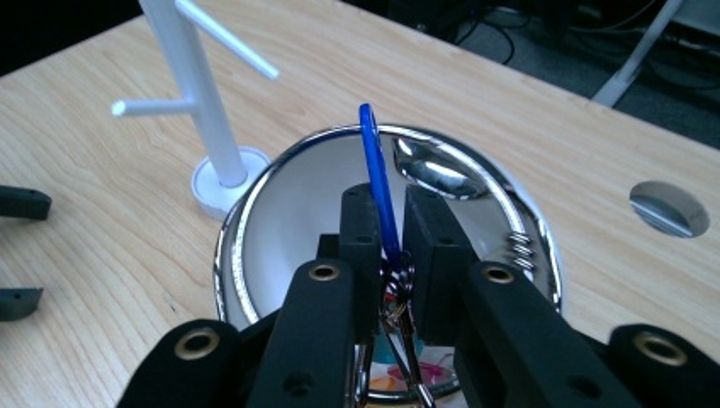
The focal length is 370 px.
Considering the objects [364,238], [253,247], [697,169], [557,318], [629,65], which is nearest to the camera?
[557,318]

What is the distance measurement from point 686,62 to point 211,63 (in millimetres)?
1882

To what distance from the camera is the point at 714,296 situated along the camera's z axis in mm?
222

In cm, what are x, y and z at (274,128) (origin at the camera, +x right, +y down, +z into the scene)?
(-7.2, -6.5, 31.4)

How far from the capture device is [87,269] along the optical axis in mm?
237

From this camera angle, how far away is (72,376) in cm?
20.0

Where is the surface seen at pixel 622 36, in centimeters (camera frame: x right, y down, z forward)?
(113.0, -72.1, 156.5)

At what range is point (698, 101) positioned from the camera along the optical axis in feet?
4.399

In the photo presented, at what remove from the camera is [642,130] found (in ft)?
1.009

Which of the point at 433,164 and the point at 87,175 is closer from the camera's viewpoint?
the point at 433,164

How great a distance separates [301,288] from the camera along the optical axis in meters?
0.070

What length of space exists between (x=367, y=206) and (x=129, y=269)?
0.683 ft

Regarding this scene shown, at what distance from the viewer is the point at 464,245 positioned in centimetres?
7.9

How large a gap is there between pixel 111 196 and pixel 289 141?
0.455 ft

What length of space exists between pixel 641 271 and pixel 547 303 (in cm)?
22.2

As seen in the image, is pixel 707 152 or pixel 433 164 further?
pixel 707 152

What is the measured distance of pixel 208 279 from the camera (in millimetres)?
232

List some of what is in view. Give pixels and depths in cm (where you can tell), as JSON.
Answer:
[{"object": "blue tag", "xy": [376, 174]}, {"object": "bowl", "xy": [281, 211], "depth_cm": 17.2}, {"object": "stand", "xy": [199, 94], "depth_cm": 19.6}]
